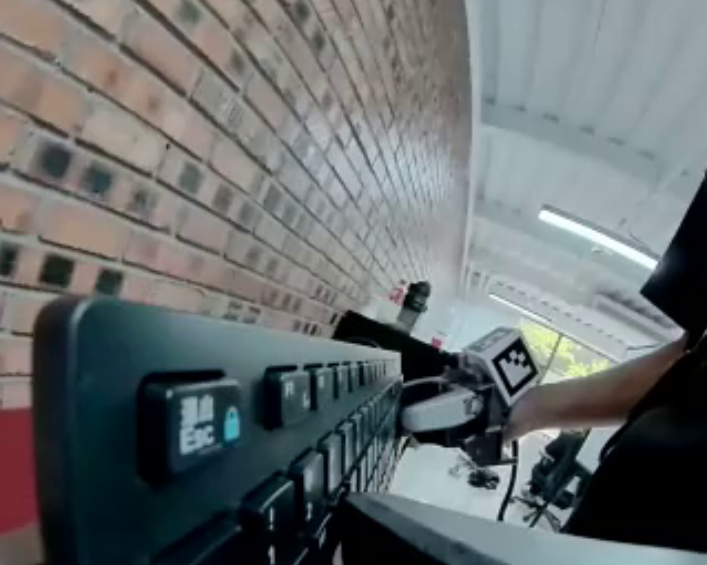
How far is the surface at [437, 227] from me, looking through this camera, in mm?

2363 mm

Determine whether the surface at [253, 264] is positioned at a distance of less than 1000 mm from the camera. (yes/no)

Yes

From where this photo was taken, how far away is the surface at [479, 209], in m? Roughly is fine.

4.02 m

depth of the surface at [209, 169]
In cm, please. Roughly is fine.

48 cm

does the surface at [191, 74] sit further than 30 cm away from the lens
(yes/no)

Yes

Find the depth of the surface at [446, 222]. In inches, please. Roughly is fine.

104 in

